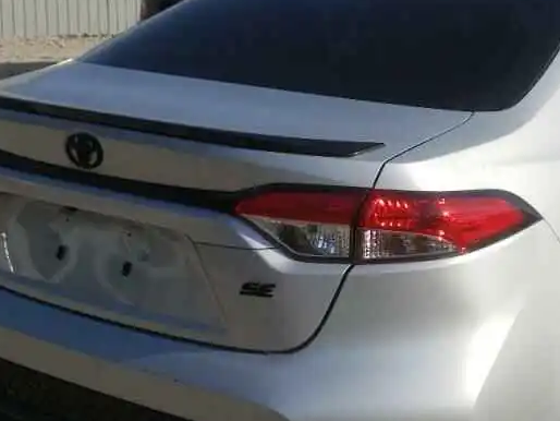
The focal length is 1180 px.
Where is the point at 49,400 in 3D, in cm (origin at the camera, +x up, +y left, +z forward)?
(-46, 56, 294)

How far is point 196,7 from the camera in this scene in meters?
3.88

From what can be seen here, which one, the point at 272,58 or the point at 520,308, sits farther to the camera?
the point at 272,58

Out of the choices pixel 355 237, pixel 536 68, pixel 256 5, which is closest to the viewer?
pixel 355 237

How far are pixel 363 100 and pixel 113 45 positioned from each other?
1.03 metres

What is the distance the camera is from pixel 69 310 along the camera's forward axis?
292cm

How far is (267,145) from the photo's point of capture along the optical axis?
2630mm

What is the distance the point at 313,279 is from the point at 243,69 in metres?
0.92

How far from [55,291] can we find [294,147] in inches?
29.5

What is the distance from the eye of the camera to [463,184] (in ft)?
8.53

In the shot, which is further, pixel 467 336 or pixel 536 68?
pixel 536 68

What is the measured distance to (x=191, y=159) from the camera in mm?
2661

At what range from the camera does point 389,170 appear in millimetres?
2542

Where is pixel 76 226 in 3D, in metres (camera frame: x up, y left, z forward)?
(-0.04, 0.48, 2.90)

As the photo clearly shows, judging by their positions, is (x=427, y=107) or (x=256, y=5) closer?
(x=427, y=107)

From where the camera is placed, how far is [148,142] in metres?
2.74

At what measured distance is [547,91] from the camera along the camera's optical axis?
3007 mm

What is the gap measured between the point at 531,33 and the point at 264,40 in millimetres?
771

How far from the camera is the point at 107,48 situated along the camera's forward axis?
12.1 ft

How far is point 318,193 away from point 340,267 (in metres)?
0.17

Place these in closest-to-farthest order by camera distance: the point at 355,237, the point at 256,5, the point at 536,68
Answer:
the point at 355,237 < the point at 536,68 < the point at 256,5

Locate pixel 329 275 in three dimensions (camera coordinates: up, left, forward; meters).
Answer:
(-0.14, -0.11, 2.54)

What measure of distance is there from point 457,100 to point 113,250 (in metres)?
0.93
